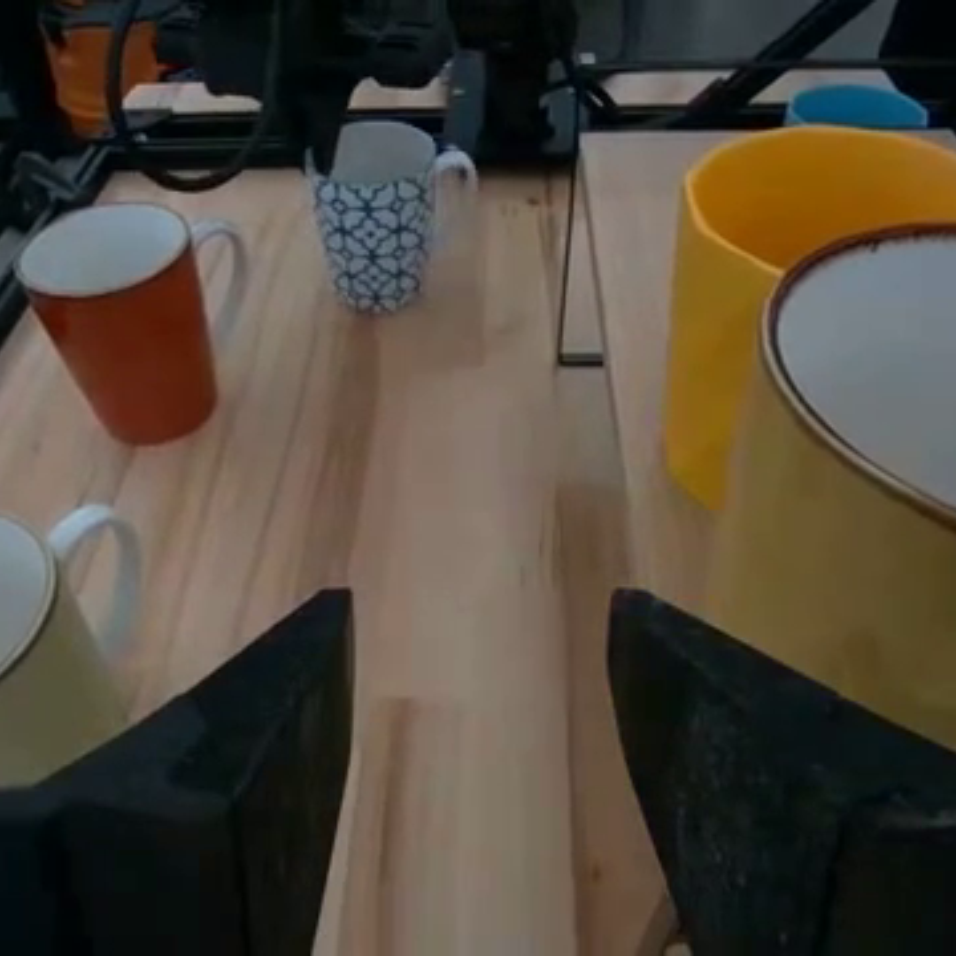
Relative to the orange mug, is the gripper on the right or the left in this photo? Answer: right
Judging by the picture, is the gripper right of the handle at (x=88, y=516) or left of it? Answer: right
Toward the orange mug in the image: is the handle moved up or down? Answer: up
